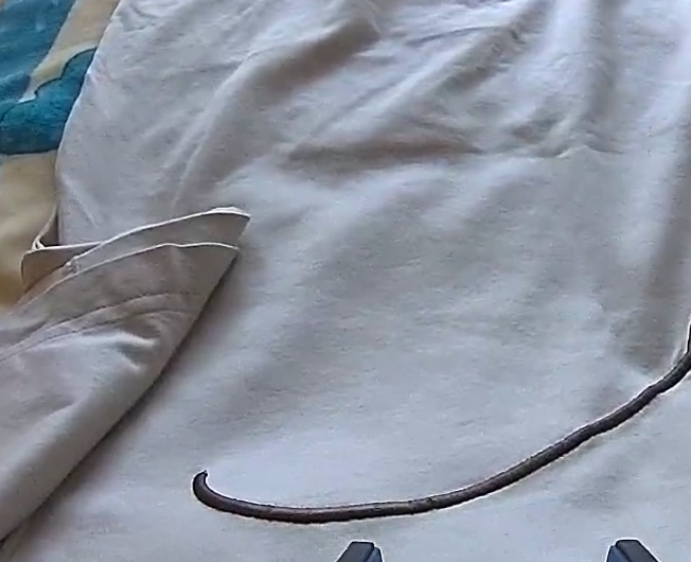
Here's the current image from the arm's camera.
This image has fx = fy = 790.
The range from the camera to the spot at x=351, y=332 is 24.8cm.
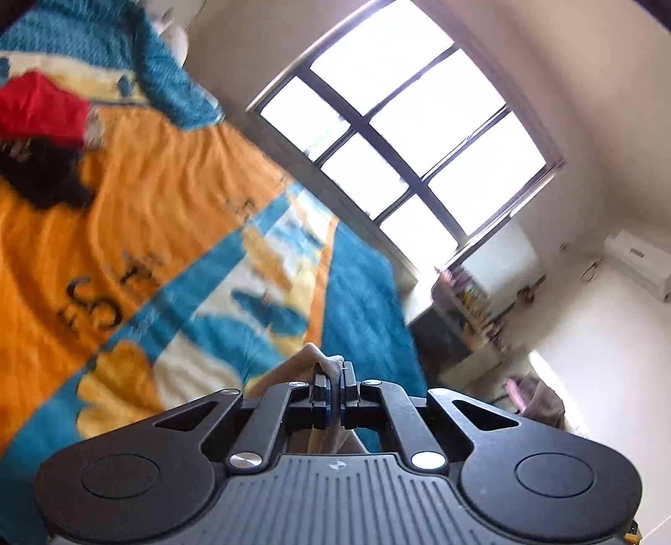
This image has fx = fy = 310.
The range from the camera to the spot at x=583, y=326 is 175.1cm.
